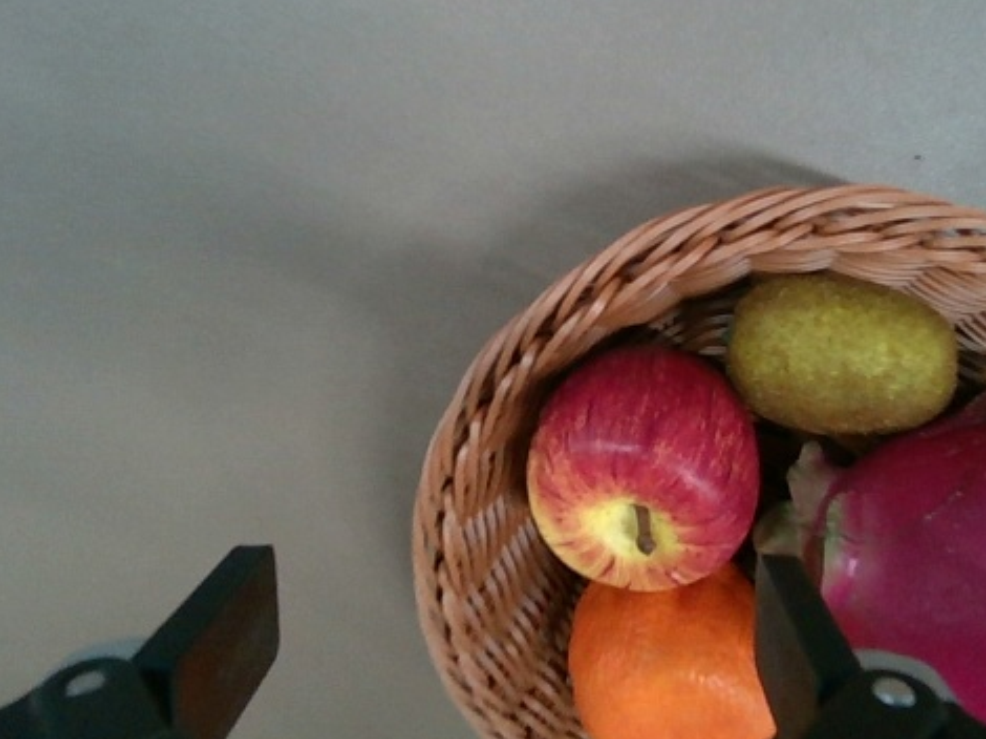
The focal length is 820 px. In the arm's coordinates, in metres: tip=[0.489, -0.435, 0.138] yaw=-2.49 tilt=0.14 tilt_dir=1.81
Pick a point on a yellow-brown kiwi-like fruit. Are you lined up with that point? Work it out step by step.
Yellow-brown kiwi-like fruit: pixel (829, 355)
Spot straight below the gripper: (545, 460)
Gap right in the image: about 0.080 m
Gap up in the image: about 0.028 m
Image right, in the arm's axes = (cos(yaw), sin(yaw)) = (cos(-2.49), sin(-2.49)) = (-0.795, -0.606)
Image up, in the arm's axes = (-sin(yaw), cos(yaw)) = (0.606, -0.795)
Move = gap right * image right + gap up * image up = 0.080 * (-0.795, -0.606) + 0.028 * (0.606, -0.795) = (-0.047, -0.071) m
Target = tip + move = (0.489, -0.435) + (-0.047, -0.071) = (0.442, -0.506) m
Length of the move = sqrt((-0.047)^2 + (-0.071)^2) = 0.085 m
Lined up (within 0.02 m)? 0.085 >= 0.02, so no
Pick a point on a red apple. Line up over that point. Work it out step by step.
Red apple: pixel (642, 450)
Spot straight below the gripper: (545, 460)
Gap right in the image: about 0.028 m
Gap up in the image: about 0.007 m
Image right, in the arm's axes = (cos(yaw), sin(yaw)) = (cos(-2.49), sin(-2.49)) = (-0.795, -0.606)
Image up, in the arm's axes = (-sin(yaw), cos(yaw)) = (0.606, -0.795)
Move = gap right * image right + gap up * image up = 0.028 * (-0.795, -0.606) + 0.007 * (0.606, -0.795) = (-0.018, -0.023) m
Target = tip + move = (0.489, -0.435) + (-0.018, -0.023) = (0.471, -0.458) m
Length of the move = sqrt((-0.018)^2 + (-0.023)^2) = 0.029 m
Lined up before moving (within 0.02 m)? 0.029 >= 0.02, so no
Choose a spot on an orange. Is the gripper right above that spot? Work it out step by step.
Orange: pixel (672, 704)
Spot straight below the gripper: (545, 460)
Gap right in the image: about 0.036 m
Gap up in the image: about -0.078 m
Image right, in the arm's axes = (cos(yaw), sin(yaw)) = (cos(-2.49), sin(-2.49)) = (-0.795, -0.606)
Image up, in the arm's axes = (-sin(yaw), cos(yaw)) = (0.606, -0.795)
Move = gap right * image right + gap up * image up = 0.036 * (-0.795, -0.606) + (-0.078) * (0.606, -0.795) = (-0.076, 0.040) m
Target = tip + move = (0.489, -0.435) + (-0.076, 0.040) = (0.413, -0.395) m
Length of the move = sqrt((-0.076)^2 + 0.040^2) = 0.086 m
Lined up (within 0.02 m)? 0.086 >= 0.02, so no
